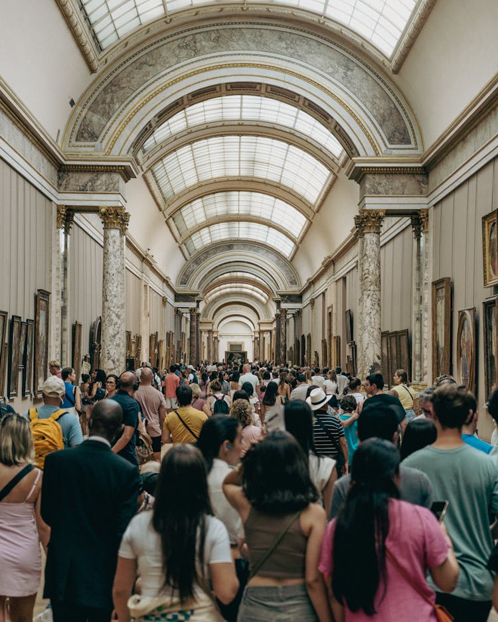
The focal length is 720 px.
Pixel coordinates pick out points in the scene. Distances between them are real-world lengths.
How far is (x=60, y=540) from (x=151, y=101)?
1660cm

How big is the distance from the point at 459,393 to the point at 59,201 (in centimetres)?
1577

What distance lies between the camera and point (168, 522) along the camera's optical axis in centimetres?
321

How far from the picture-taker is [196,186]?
3428cm

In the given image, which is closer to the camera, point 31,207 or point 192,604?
point 192,604

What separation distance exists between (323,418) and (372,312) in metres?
11.6

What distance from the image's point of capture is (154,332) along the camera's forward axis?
3759 cm

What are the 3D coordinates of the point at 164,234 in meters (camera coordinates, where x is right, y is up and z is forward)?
(-4.23, 3.81, 36.19)

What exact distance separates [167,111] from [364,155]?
5.72 metres

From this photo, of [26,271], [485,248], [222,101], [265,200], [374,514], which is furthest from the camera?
[265,200]

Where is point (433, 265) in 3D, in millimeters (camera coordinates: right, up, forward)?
(4628, 1130, 18141)

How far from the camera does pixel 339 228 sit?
99.3ft

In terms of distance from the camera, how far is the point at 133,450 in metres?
7.87

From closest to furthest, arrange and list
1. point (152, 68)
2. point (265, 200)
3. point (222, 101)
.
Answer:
point (152, 68) < point (222, 101) < point (265, 200)

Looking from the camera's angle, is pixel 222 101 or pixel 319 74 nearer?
pixel 319 74

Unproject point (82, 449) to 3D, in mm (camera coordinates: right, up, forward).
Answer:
(-979, -817, 4266)

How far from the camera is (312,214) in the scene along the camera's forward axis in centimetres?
3403

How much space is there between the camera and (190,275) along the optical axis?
47.5 meters

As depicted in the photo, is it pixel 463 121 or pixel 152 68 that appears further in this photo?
pixel 152 68

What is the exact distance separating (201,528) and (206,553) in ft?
0.39

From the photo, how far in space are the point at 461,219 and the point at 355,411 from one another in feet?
25.7

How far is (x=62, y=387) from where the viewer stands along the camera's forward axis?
257 inches

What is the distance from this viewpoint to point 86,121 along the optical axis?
18828mm
